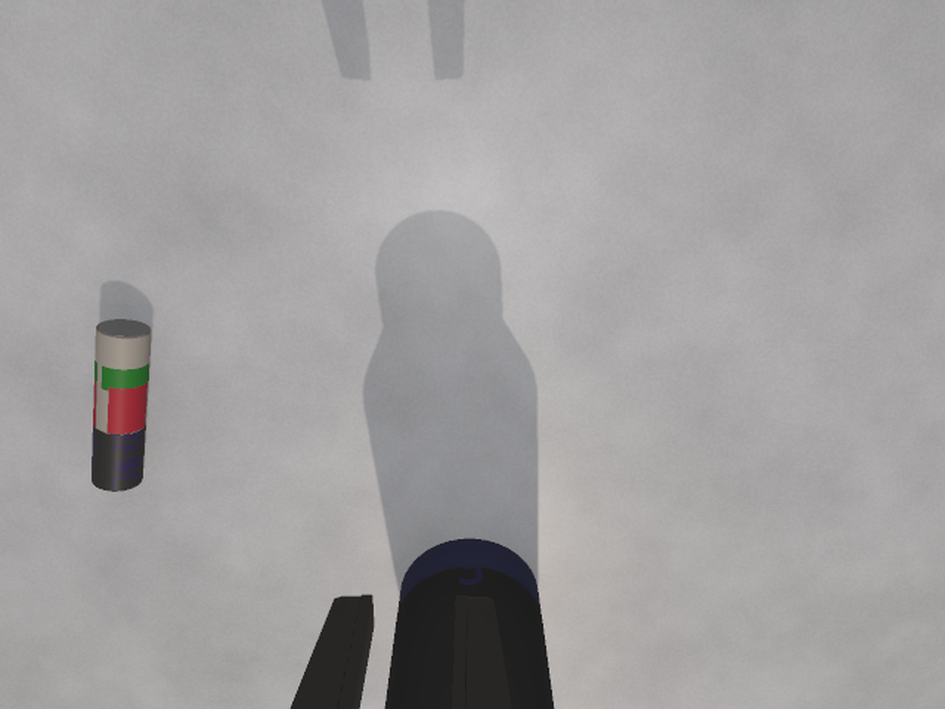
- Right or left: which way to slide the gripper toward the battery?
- Hmm, left.
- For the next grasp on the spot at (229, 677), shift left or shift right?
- Should be left.
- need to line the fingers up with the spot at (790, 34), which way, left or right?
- Hmm, right.
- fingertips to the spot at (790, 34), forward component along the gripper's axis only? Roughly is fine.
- Estimated 10 cm.
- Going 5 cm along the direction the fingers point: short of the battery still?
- Yes
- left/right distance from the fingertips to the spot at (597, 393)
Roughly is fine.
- Maybe 5 cm right.
